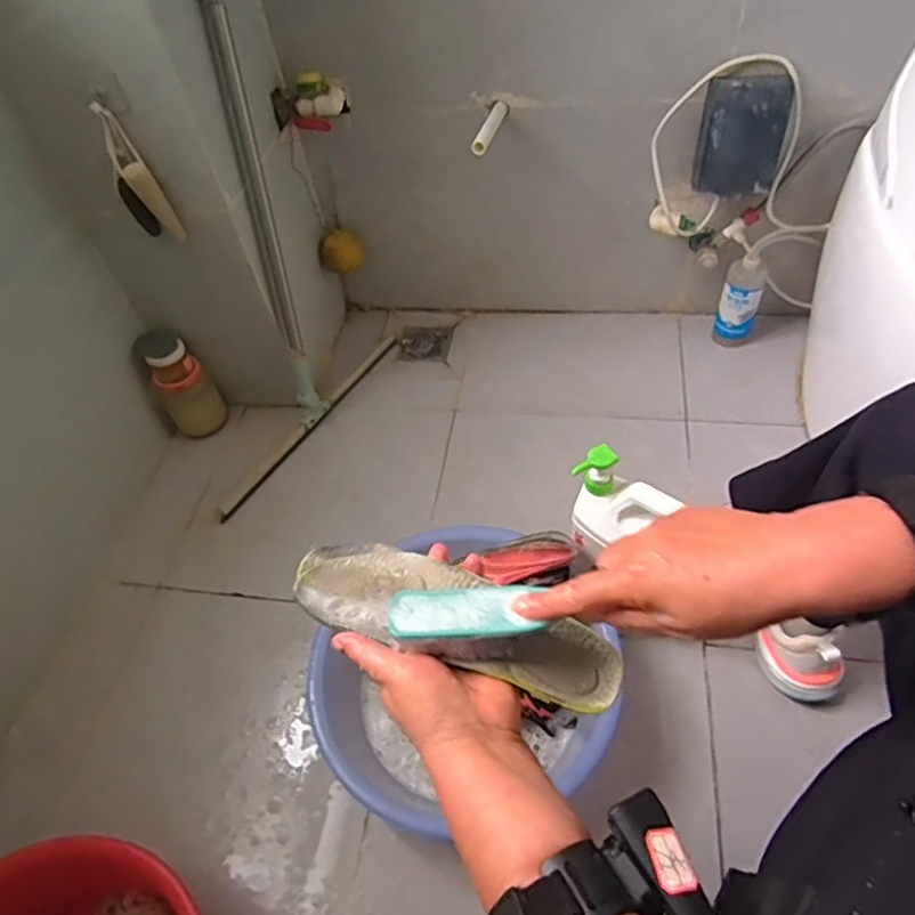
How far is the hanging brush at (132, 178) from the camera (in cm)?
85.5
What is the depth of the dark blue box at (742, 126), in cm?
96.0
